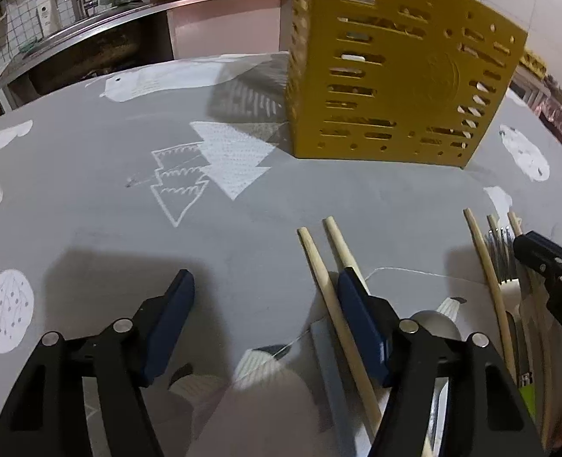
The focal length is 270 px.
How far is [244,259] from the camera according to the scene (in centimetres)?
12.8

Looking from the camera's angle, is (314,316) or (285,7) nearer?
(314,316)

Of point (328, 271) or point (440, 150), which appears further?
point (440, 150)

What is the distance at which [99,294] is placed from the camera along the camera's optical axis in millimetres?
109

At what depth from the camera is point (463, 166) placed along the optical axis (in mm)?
183

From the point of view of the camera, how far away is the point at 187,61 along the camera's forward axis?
229 mm

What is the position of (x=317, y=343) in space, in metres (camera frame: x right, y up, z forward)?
(0.016, -0.051, 0.110)

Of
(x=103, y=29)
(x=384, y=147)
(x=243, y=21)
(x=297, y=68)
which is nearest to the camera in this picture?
(x=297, y=68)

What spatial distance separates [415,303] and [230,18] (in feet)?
3.636

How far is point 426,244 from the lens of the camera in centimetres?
14.0

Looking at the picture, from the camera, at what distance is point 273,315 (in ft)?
0.378

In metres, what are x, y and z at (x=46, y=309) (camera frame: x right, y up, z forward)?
(-0.126, -0.048, 0.098)

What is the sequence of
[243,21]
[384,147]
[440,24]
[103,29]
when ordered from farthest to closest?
[243,21] > [103,29] > [384,147] > [440,24]

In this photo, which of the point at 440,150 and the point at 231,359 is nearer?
the point at 231,359

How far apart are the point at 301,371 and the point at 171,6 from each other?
955 millimetres

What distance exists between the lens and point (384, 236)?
0.141 meters

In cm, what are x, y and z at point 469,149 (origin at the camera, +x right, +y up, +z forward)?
(15.3, 5.9, 16.8)

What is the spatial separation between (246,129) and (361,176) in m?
0.087

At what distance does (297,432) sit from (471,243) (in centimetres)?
14.7

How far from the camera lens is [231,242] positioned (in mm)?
133

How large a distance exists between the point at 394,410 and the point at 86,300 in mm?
138

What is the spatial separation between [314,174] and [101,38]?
899mm

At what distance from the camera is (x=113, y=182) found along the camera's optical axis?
0.146 meters
